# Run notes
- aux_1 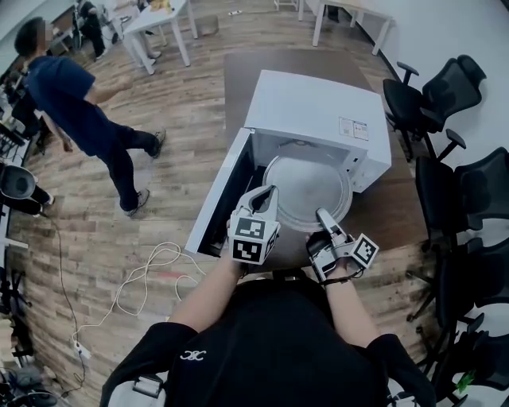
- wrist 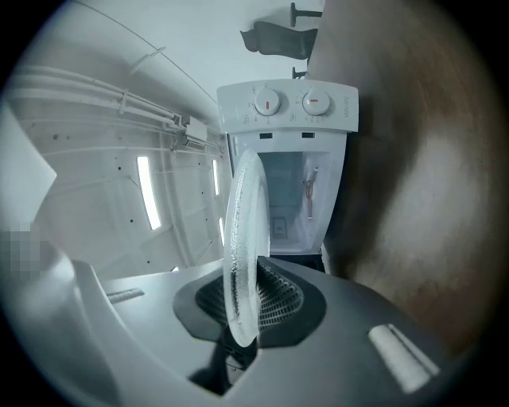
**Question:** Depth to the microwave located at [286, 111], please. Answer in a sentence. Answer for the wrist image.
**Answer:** It's about 16 centimeters away.

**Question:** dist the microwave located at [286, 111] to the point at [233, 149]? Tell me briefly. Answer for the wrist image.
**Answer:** Around 12 centimeters, point to point.

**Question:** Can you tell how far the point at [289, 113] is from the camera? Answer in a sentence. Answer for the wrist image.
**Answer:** I'd estimate 16 centimeters.

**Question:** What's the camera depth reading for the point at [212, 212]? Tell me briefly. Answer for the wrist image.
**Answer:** About 457 centimeters from the camera.

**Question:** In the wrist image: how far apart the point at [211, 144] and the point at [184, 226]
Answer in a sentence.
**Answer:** It's about 295 centimeters.

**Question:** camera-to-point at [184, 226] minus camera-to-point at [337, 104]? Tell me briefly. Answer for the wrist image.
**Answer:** 284 centimeters behind.

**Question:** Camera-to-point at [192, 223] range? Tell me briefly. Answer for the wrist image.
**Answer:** Close to 364 centimeters.

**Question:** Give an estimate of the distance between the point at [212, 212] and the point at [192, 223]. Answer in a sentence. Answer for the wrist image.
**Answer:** They're about 103 centimeters apart.

